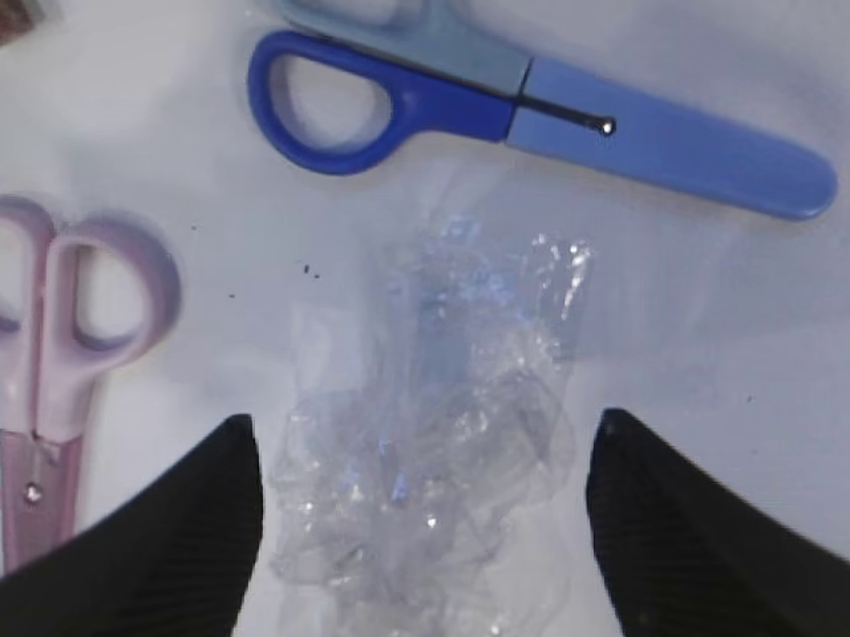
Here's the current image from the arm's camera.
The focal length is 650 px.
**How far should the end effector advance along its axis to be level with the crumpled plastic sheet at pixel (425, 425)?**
1.3 inches.

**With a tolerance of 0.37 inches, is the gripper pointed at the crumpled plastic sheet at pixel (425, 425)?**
No.

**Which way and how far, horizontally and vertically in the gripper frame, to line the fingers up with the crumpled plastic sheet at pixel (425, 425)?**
0.1 inches right / 0.9 inches down.

